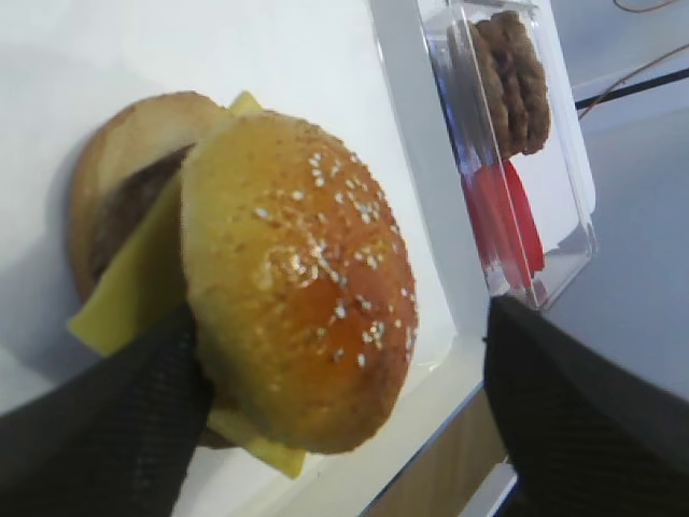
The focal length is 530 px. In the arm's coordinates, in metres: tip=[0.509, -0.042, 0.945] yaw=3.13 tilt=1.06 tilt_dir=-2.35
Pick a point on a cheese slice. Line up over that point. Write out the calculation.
Cheese slice: pixel (140, 288)
Going straight down, the gripper lands at: (350, 355)
Offset right in the image ≈ -0.030 m
Offset up in the image ≈ 0.017 m
Image right, in the arm's axes = (cos(yaw), sin(yaw)) = (cos(3.13), sin(3.13)) = (-1.000, 0.012)
Image up, in the arm's axes = (-sin(yaw), cos(yaw)) = (-0.012, -1.000)
Move = offset right × image right + offset up × image up = -0.030 × (-1.000, 0.012) + 0.017 × (-0.012, -1.000) = (0.030, -0.017) m
Goal = tip + move = (0.509, -0.042) + (0.030, -0.017) = (0.539, -0.059) m
Distance to move = √(0.030² + (-0.017)²) = 0.034 m
Lined up to begin with (within 0.02 m)? 0.034 ≥ 0.02, so no
